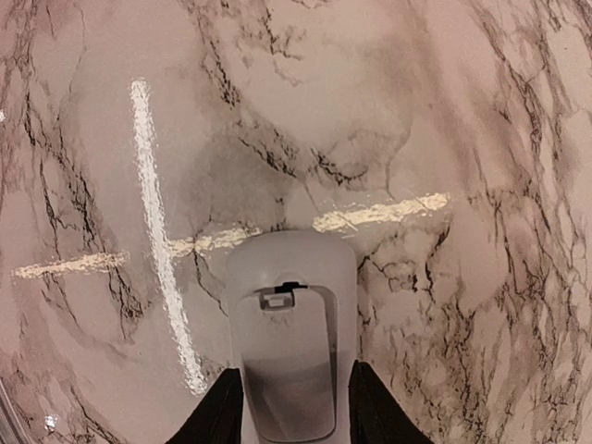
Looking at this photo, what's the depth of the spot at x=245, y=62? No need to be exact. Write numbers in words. one hundred fourteen millimetres
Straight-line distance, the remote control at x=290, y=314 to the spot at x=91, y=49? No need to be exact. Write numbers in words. one hundred forty-four millimetres
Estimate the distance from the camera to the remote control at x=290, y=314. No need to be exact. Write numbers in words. ninety-four millimetres
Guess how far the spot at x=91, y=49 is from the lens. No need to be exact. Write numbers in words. one hundred fourteen millimetres
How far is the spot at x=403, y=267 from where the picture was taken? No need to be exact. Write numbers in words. one hundred seventeen millimetres
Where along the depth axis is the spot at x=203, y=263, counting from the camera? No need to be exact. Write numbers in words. one hundred seventeen millimetres
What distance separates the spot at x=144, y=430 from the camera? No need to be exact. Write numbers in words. one hundred twenty millimetres
